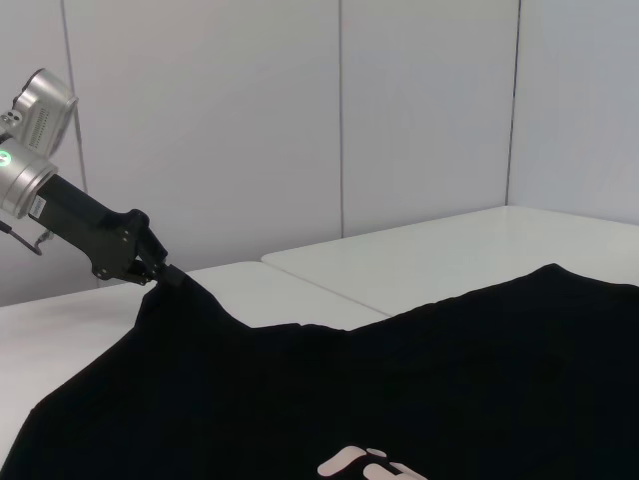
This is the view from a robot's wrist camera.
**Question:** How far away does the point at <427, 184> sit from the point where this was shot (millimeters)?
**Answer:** 1067 millimeters.

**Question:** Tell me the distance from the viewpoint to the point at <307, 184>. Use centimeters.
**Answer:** 93.3 centimeters.

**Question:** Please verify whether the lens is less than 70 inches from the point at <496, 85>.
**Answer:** Yes.

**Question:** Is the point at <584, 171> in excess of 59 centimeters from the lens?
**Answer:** Yes.

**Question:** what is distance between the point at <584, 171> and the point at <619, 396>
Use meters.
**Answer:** 0.677 meters.

